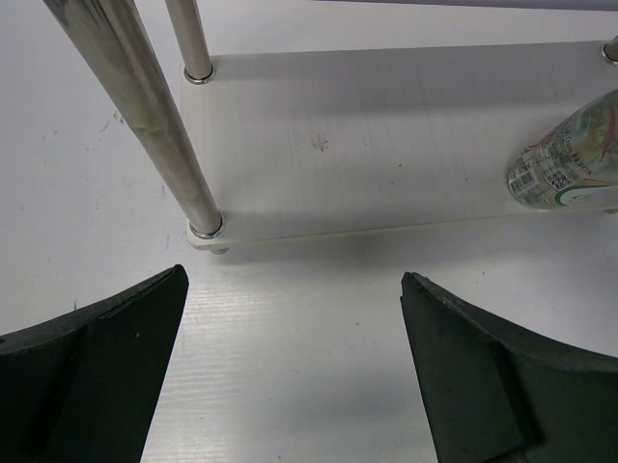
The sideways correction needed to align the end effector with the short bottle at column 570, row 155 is 20.4 cm right.
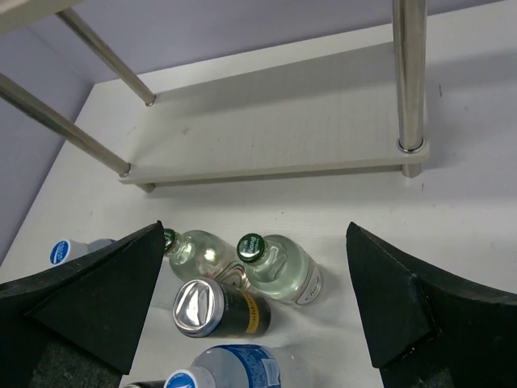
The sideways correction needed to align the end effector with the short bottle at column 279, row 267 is 1.8 cm right.
